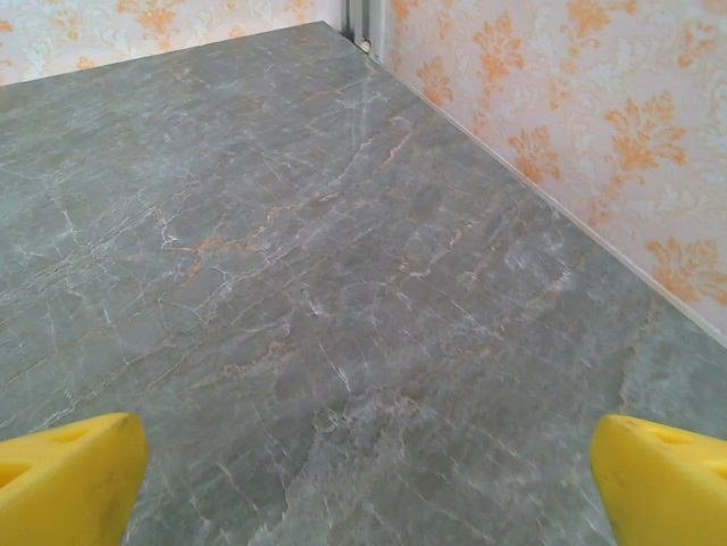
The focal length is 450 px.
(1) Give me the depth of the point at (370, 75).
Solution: Approx. 39.4 centimetres.
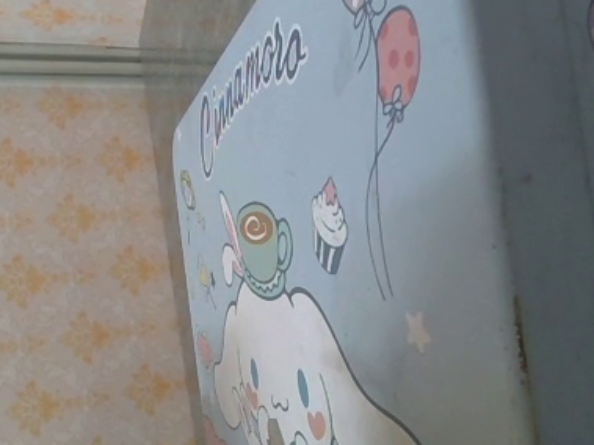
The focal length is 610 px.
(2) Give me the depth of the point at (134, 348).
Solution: Approx. 71.7 centimetres.
